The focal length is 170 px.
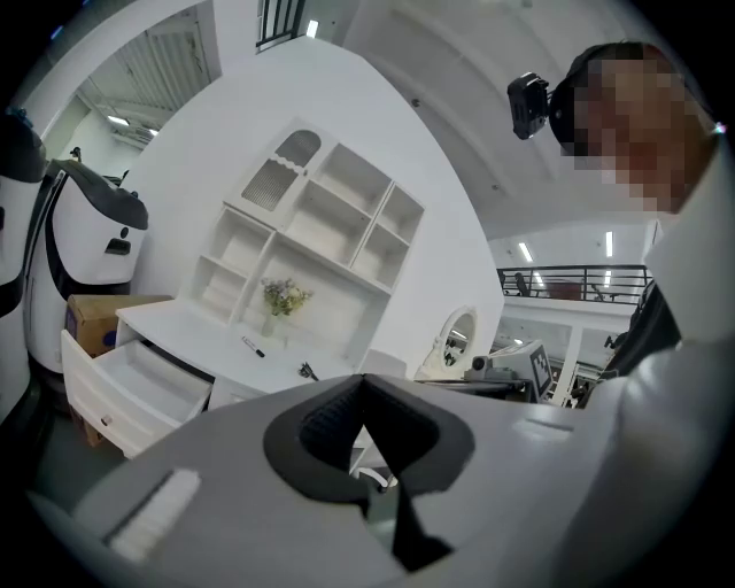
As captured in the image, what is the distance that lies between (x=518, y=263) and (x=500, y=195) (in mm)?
2355

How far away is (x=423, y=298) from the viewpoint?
1411mm

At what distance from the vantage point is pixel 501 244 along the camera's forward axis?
5043mm

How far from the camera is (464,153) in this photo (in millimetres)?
3488

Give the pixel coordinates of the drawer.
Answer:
(137, 380)

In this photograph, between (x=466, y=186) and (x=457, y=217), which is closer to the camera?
(x=457, y=217)

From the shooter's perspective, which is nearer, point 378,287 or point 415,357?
point 378,287

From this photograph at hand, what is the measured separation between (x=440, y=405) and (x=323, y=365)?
0.885 metres

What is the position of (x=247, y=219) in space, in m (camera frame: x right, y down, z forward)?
(-0.554, -0.336, 0.700)

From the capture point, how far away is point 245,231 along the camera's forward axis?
34.48 inches

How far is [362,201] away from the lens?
116.1 cm

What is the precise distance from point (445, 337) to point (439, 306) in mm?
305

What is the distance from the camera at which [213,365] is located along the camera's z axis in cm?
38.0

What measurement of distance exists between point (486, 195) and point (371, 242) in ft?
17.816

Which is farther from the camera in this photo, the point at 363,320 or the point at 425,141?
the point at 425,141

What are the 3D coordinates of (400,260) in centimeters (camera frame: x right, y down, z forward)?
(22.6, -19.2, 106.7)

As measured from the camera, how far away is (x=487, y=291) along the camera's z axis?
1902 mm

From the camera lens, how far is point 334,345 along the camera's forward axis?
1113mm
